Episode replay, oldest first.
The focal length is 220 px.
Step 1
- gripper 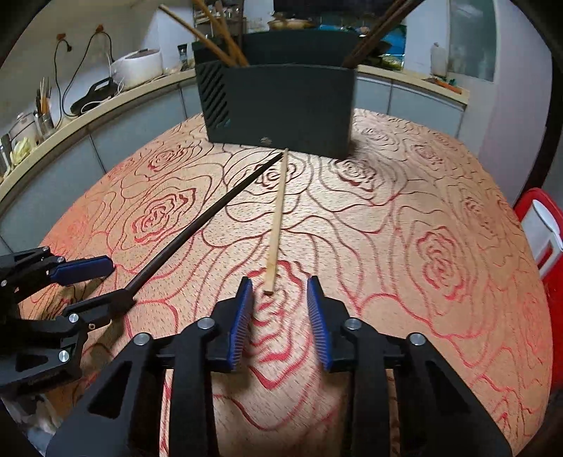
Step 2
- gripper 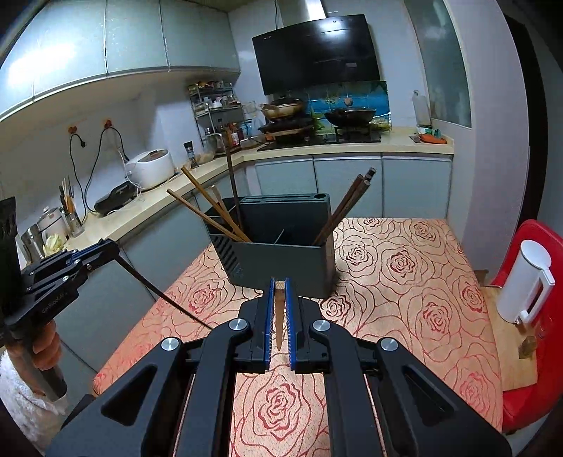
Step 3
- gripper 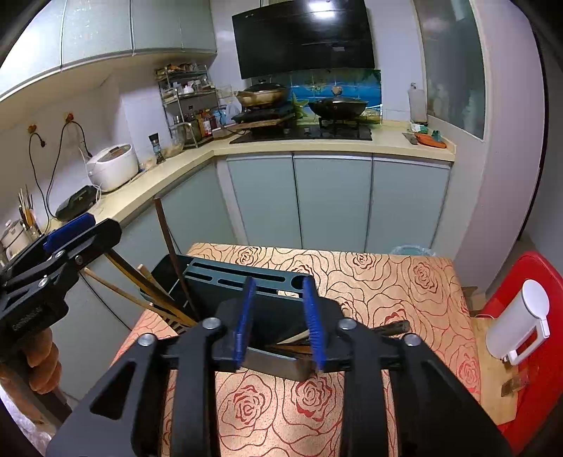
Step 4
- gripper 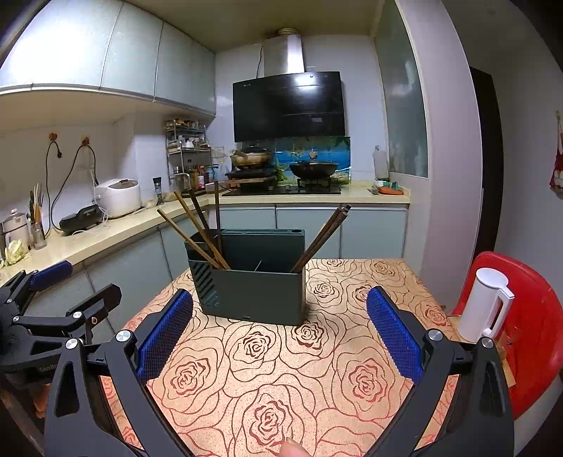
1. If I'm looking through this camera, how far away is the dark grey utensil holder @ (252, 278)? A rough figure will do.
Looks like 35 centimetres.
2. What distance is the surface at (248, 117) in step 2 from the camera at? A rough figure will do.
That's 163 centimetres.
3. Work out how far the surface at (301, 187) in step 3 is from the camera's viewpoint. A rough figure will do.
104 centimetres or so.
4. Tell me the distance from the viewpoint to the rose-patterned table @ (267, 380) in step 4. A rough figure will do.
Maybe 25 centimetres.
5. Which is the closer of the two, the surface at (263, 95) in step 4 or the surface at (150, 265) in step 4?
Should be the surface at (150, 265) in step 4.
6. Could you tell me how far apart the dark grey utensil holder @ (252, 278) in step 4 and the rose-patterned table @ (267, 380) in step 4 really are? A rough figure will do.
Estimated: 17 centimetres.
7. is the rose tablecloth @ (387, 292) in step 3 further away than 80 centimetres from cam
no
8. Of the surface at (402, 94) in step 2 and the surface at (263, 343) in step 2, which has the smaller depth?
It looks like the surface at (263, 343) in step 2 is nearer.
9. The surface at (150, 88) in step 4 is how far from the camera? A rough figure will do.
Roughly 90 centimetres from the viewpoint.
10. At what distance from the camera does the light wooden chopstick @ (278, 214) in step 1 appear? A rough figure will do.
Roughly 18 centimetres from the viewpoint.
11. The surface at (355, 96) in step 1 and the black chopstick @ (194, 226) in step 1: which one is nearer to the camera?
The black chopstick @ (194, 226) in step 1, I think.
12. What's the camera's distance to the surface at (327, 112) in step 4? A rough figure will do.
Close to 137 centimetres.
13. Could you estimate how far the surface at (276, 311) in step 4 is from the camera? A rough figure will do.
About 36 centimetres from the camera.
